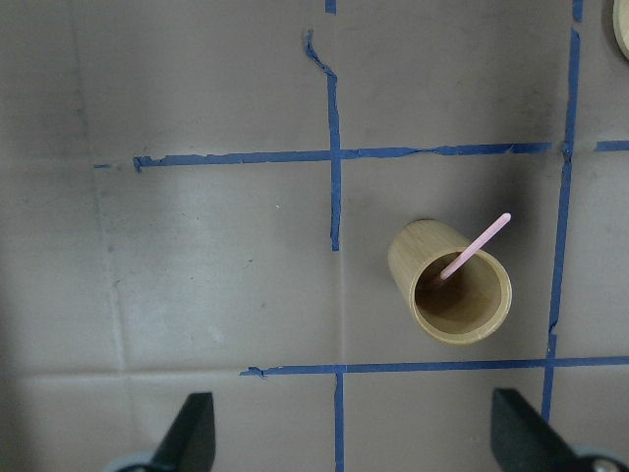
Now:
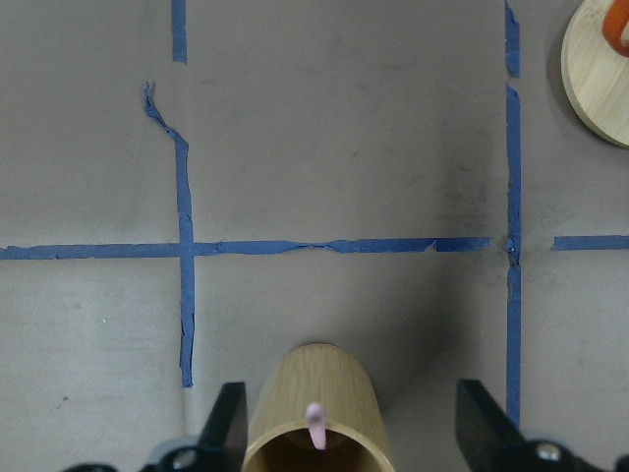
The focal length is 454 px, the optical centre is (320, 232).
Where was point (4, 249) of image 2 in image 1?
[204, 156]
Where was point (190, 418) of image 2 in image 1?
[337, 272]
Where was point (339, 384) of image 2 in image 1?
[459, 237]
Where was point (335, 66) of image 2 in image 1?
[446, 15]
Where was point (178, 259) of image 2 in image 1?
[329, 161]
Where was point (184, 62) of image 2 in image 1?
[334, 13]
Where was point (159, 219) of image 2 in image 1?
[316, 133]
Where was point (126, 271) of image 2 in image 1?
[292, 171]
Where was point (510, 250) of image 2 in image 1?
[565, 151]
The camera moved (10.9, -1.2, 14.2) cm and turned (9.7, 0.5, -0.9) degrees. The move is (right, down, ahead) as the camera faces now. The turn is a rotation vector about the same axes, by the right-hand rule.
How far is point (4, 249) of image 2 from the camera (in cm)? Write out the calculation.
Match in image 1: (204, 156)
Lens distortion: small
Corrected for the turn = (204, 156) rotated by (-9.7, -0.5, 0.9) degrees = (202, 232)
Shift in x = 202 - 4 = 198 px
Pixels from centre = 202 - 320 = -118 px
Depth = (focal length × move right - pixels from centre × move ahead) / shift = (454 × 10.9 - (-118) × 14.2) / 198 = (4948.6 - (-1675.6)) / 198 = 6624.2 / 198 = 33.5 cm
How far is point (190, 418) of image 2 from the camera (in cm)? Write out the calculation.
Match in image 1: (337, 272)
Lens distortion: small
Corrected for the turn = (337, 272) rotated by (-9.7, -0.5, 0.9) degrees = (332, 352)
Shift in x = 332 - 190 = 142 px
Pixels from centre = 332 - 320 = 12 px
Depth = (focal length × move right - pixels from centre × move ahead) / shift = (454 × 10.9 - 12 × 14.2) / 142 = (4948.6 - 170.4) / 142 = 4778.2 / 142 = 33.6 cm
